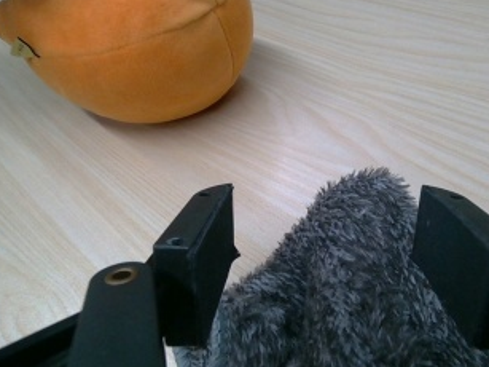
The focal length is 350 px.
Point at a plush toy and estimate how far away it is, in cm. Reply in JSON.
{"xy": [140, 53], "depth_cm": 17.1}
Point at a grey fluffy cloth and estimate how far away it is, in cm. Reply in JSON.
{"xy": [335, 311], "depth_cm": 10.0}
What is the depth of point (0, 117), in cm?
26.3
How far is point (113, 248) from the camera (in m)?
0.177
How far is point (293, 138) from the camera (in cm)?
21.2
